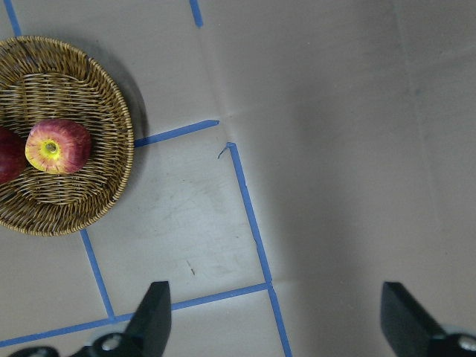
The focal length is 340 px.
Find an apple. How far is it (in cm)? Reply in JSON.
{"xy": [58, 143], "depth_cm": 40.1}
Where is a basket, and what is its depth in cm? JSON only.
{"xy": [50, 79], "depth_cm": 45.5}
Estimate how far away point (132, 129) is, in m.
0.465
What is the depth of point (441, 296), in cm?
46.6
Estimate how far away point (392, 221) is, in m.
0.457
